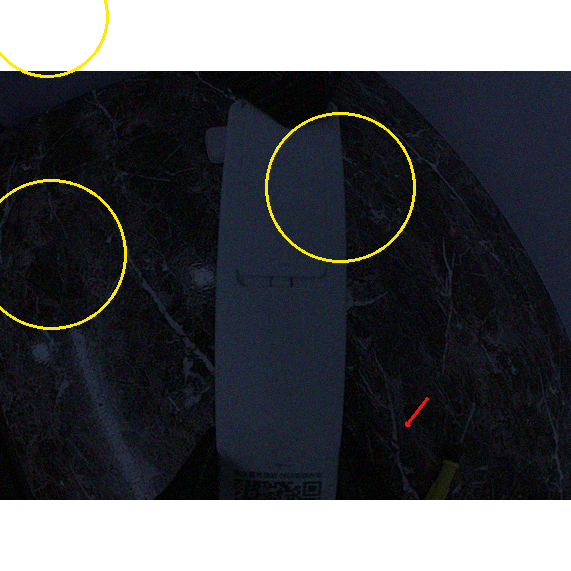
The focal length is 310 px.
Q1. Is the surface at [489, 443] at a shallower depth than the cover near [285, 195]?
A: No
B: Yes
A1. A

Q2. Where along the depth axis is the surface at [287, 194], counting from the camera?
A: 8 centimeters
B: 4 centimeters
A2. A

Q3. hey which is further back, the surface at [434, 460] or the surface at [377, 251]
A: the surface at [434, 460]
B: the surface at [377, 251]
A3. B

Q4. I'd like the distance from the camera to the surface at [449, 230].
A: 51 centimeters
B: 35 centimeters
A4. B

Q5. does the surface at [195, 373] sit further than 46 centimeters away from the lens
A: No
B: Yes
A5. A

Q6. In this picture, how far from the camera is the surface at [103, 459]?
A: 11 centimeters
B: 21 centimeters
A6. B

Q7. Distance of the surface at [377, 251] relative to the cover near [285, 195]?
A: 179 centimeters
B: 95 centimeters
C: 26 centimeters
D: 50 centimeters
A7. C

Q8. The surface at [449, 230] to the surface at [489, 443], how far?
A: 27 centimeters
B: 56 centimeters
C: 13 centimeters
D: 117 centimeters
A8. A

